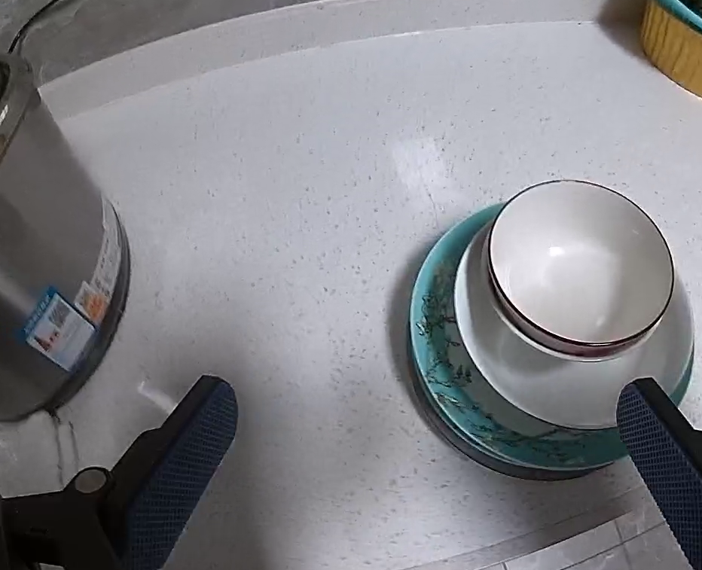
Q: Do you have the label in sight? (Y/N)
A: Y
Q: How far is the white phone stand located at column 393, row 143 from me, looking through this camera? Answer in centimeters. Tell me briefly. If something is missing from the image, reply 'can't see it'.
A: can't see it
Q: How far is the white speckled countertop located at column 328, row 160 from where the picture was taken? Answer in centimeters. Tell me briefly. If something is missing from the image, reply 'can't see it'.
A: Approximately 41.1 centimeters.
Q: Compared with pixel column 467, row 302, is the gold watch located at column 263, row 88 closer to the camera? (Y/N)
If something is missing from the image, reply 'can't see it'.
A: can't see it
